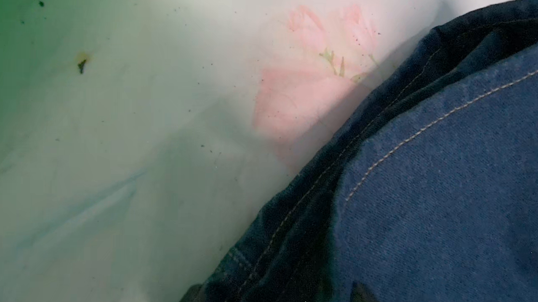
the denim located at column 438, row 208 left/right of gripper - right
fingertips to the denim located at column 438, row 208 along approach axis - 1.7 inches
